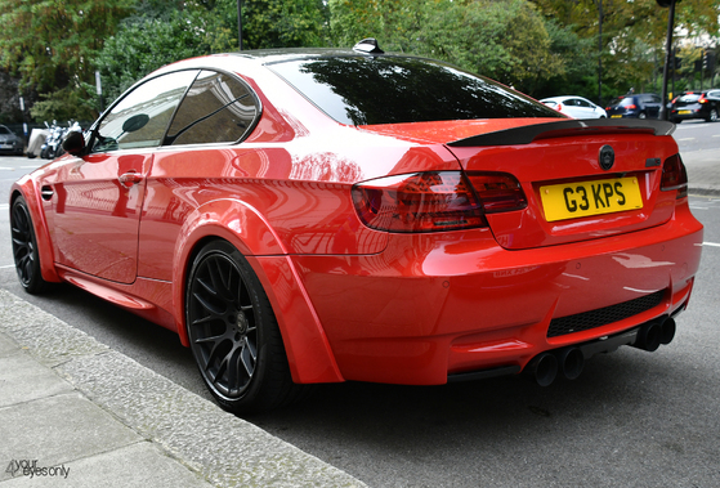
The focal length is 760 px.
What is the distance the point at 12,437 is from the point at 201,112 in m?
1.64

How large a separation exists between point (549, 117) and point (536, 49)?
37344 millimetres

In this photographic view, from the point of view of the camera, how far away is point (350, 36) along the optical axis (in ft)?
120

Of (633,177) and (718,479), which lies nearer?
(718,479)

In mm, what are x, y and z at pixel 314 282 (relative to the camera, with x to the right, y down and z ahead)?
(-159, 136, 2684)

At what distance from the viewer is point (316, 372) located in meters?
2.76

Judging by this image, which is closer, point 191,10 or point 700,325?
point 700,325

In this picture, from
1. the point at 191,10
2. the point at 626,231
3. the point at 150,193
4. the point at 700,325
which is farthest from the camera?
the point at 191,10

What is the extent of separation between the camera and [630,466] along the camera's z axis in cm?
261

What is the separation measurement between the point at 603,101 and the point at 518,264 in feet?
157

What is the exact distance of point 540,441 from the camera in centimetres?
283

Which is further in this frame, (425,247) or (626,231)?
(626,231)

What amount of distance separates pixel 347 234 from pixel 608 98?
48777 mm

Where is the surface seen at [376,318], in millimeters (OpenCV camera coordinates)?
(56, 251, 2570)

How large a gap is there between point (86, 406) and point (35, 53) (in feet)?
125

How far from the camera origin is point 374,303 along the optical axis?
2.56 m

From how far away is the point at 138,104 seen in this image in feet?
13.8

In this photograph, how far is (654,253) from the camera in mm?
2969

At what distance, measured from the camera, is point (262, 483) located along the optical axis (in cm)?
225

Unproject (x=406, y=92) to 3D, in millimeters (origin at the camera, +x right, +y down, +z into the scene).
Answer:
(199, -653, 3264)

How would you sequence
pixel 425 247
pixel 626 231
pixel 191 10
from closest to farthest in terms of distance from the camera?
pixel 425 247
pixel 626 231
pixel 191 10

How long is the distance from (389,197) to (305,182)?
0.38m

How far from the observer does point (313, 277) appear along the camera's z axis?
8.81 ft
